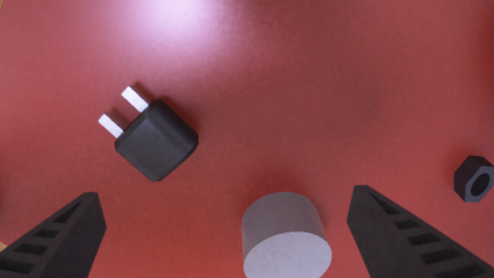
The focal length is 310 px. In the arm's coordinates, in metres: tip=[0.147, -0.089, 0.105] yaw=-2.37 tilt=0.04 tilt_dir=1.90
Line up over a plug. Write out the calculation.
Plug: pixel (152, 137)
Spot straight below the gripper: (226, 90)
Error right in the picture ≈ -0.038 m
Error up in the picture ≈ -0.016 m
Picture right, in the arm's axes = (cos(yaw), sin(yaw)) = (cos(-2.37), sin(-2.37)) = (-0.717, -0.697)
Picture up, in the arm's axes = (-sin(yaw), cos(yaw)) = (0.697, -0.717)
Move = error right * picture right + error up * picture up = -0.038 * (-0.717, -0.697) + (-0.016) * (0.697, -0.717) = (0.016, 0.038) m
Target = tip + move = (0.147, -0.089) + (0.016, 0.038) = (0.163, -0.051) m
Distance to move = sqrt(0.016^2 + 0.038^2) = 0.041 m
Already lined up (within 0.02 m)? 0.041 >= 0.02, so no
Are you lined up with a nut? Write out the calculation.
Nut: pixel (470, 174)
Spot straight below the gripper: (226, 90)
Error right in the picture ≈ 0.179 m
Error up in the picture ≈ -0.054 m
Picture right, in the arm's axes = (cos(yaw), sin(yaw)) = (cos(-2.37), sin(-2.37)) = (-0.717, -0.697)
Picture up, in the arm's axes = (-sin(yaw), cos(yaw)) = (0.697, -0.717)
Move = error right * picture right + error up * picture up = 0.179 * (-0.717, -0.697) + (-0.054) * (0.697, -0.717) = (-0.166, -0.086) m
Target = tip + move = (0.147, -0.089) + (-0.166, -0.086) = (-0.019, -0.175) m
Distance to move = sqrt((-0.166)^2 + (-0.086)^2) = 0.187 m
Lined up (within 0.02 m)? 0.187 >= 0.02, so no
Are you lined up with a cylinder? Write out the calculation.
Cylinder: pixel (284, 242)
Spot straight below the gripper: (226, 90)
Error right in the picture ≈ 0.031 m
Error up in the picture ≈ -0.076 m
Picture right, in the arm's axes = (cos(yaw), sin(yaw)) = (cos(-2.37), sin(-2.37)) = (-0.717, -0.697)
Picture up, in the arm's axes = (-sin(yaw), cos(yaw)) = (0.697, -0.717)
Move = error right * picture right + error up * picture up = 0.031 * (-0.717, -0.697) + (-0.076) * (0.697, -0.717) = (-0.075, 0.033) m
Target = tip + move = (0.147, -0.089) + (-0.075, 0.033) = (0.072, -0.056) m
Distance to move = sqrt((-0.075)^2 + 0.033^2) = 0.082 m
Lined up (within 0.02 m)? 0.082 >= 0.02, so no
